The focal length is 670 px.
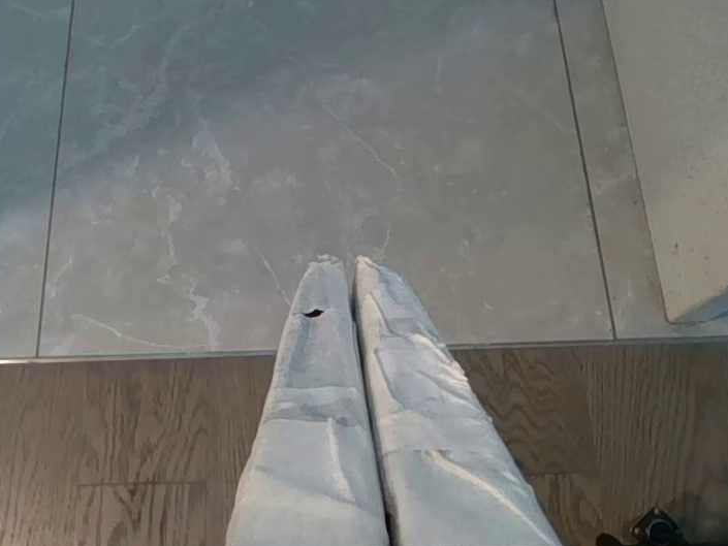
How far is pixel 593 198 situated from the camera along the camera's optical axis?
0.80 metres

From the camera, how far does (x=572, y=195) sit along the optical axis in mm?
794

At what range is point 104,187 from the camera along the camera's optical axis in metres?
0.75

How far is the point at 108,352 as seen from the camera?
0.68 m

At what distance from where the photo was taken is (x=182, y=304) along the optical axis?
27.74 inches

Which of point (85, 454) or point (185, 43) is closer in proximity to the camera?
point (85, 454)

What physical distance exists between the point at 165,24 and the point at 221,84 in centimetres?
11.8

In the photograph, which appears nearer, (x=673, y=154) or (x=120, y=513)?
(x=120, y=513)

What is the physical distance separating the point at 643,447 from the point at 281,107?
0.54 metres

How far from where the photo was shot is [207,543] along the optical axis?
61.7cm

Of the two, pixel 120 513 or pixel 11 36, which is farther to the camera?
pixel 11 36

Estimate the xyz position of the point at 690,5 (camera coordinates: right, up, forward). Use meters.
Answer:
(0.313, 0.259, 0.704)

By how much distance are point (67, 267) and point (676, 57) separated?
67.4cm

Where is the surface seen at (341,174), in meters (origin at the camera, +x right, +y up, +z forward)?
(-0.029, 0.112, 0.781)

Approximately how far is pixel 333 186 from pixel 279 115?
0.12 metres

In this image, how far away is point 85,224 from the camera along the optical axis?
730mm

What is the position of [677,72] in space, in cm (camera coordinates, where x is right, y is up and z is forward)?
(31.4, 20.1, 72.8)

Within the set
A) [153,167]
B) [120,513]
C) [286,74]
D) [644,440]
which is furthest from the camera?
[286,74]

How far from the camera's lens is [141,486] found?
0.63 meters

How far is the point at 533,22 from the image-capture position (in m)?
0.88

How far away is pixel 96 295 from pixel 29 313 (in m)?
0.07

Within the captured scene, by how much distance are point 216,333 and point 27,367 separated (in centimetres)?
20.1

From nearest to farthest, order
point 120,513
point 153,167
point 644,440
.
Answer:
point 120,513 → point 644,440 → point 153,167
